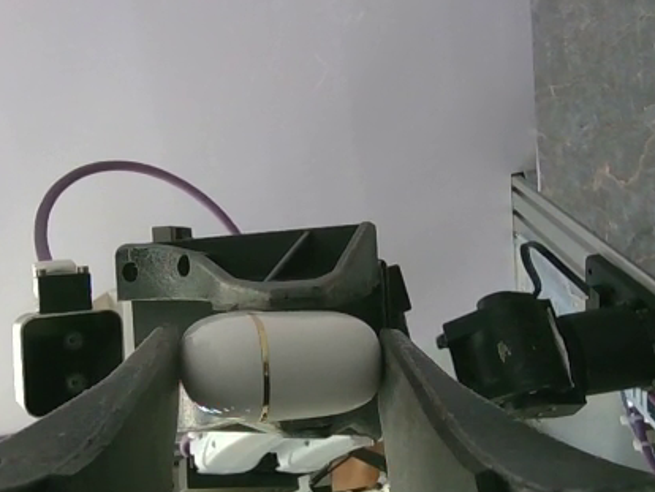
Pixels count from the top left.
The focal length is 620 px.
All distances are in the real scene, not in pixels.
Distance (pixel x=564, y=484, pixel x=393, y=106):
67.4 cm
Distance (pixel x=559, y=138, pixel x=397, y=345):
52.9 cm
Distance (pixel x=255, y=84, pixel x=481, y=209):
30.9 cm
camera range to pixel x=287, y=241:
22.2 cm
